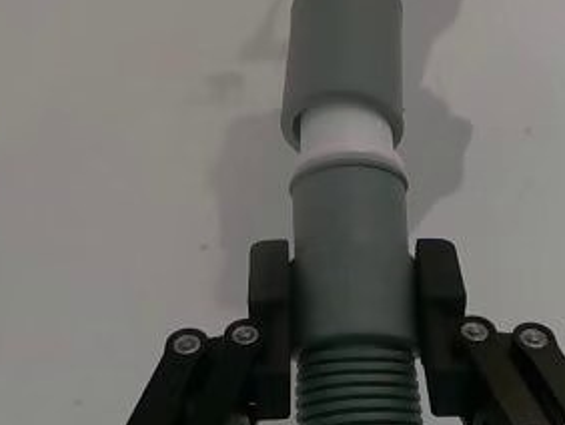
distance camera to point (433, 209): 290 mm
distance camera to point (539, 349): 151 mm
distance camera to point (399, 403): 157 mm
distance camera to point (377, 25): 185 mm
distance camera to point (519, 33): 323 mm
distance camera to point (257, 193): 343 mm
